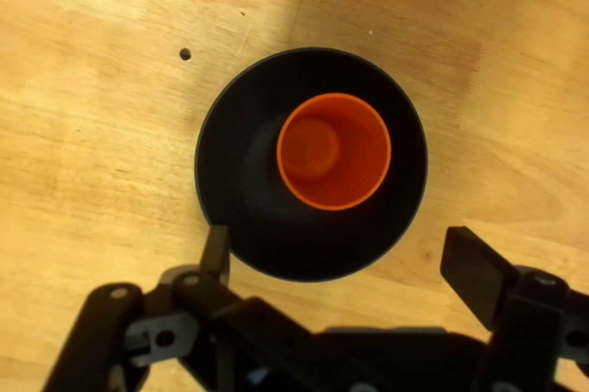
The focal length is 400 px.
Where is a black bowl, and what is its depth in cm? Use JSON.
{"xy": [304, 244], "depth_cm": 34.7}
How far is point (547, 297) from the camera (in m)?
0.108
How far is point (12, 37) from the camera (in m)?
0.320
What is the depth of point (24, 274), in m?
0.355
